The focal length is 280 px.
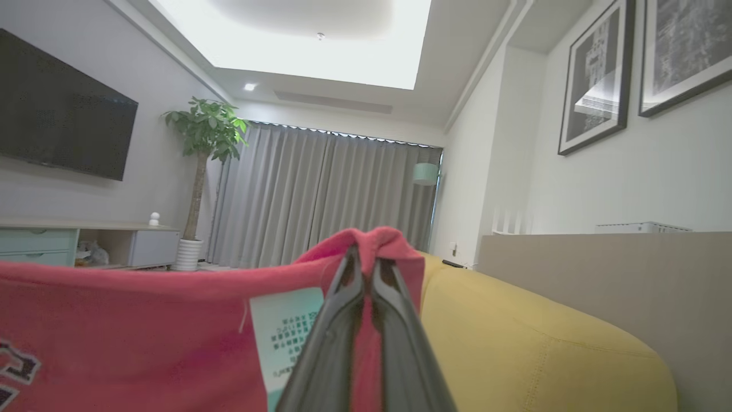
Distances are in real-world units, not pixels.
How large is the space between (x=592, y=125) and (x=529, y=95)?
708 mm

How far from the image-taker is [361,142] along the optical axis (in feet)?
12.47

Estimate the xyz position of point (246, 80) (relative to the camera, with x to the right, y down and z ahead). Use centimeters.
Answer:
(-146.4, -180.7, 341.1)

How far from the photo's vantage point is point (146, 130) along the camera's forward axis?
8.618 ft

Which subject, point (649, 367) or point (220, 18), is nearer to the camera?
point (649, 367)

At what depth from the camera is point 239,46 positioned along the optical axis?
116.25 inches

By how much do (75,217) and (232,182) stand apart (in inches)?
74.62

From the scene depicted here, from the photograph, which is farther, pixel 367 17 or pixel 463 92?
pixel 463 92

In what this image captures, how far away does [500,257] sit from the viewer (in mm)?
1449

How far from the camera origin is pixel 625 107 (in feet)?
3.44

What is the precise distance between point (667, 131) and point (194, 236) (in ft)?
12.47

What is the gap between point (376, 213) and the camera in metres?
3.74

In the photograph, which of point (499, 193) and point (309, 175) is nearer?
point (499, 193)

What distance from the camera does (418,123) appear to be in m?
3.71

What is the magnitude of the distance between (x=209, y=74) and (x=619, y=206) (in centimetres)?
402.9

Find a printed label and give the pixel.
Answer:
(283,334)

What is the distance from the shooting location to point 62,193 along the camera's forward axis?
1.99m

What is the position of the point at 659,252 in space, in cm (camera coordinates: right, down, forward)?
(64.3, 5.3, 59.2)
